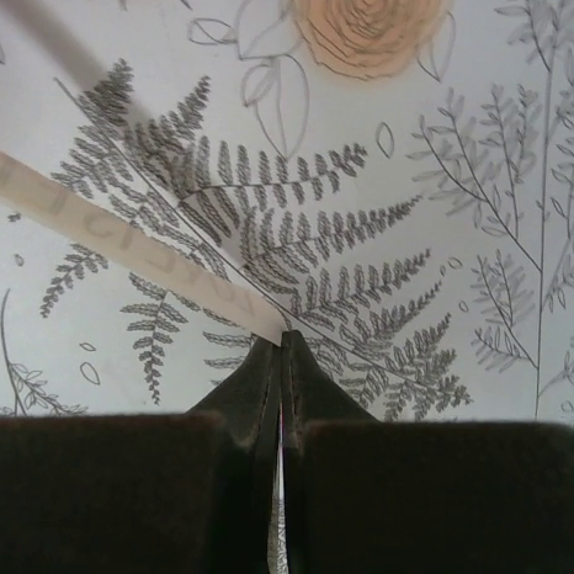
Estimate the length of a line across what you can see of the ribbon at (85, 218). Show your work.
Real span ~ 1.1 cm
Edges: (73, 242), (93, 205)
Span in the image = sqrt((93 - 73)**2 + (242 - 205)**2) = 42 px
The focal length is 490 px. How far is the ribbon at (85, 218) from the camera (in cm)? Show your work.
Distance from the camera = focal length * real span / span in the image = 490 * 1.1 / 42 = 12.8 cm
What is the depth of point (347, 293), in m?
0.150
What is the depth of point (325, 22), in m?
0.118
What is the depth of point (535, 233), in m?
0.153
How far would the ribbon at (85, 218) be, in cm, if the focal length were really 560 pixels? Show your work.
Distance from the camera = focal length * real span / span in the image = 560 * 1.1 / 42 = 14.7 cm
